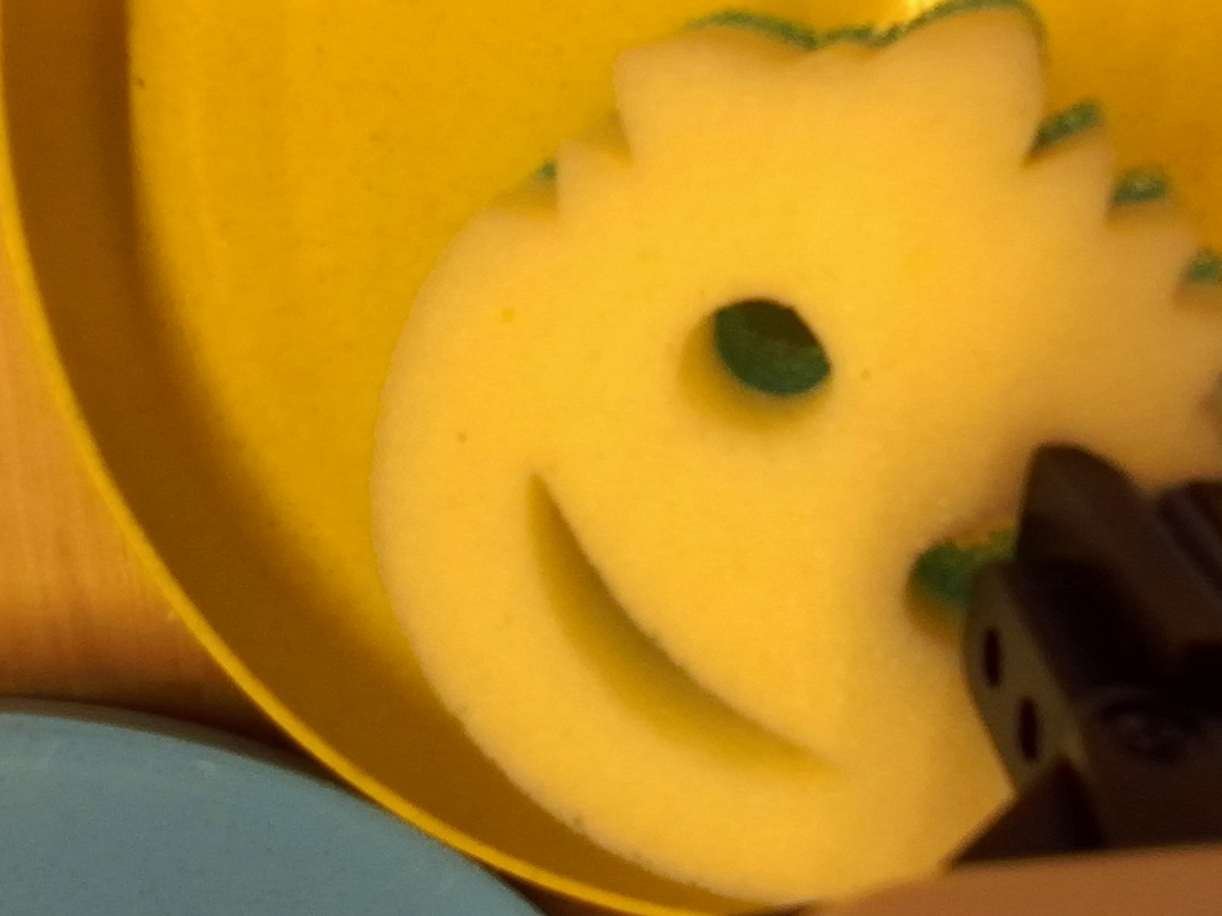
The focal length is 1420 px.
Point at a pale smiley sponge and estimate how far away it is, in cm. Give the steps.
Pixel: (829, 286)
Edge pixels: (502, 768), (1098, 115)
Apparent size = √((1098 − 502)² + (768 − 115)²) = 884 px
Actual size ≈ 9.5 cm
Distance from the camera = focal length × actual size / apparent size = 1420 × 9.5 / 884 = 15.3 cm
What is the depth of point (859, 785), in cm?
16.2
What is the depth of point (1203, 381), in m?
0.146
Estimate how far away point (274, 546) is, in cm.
21.5
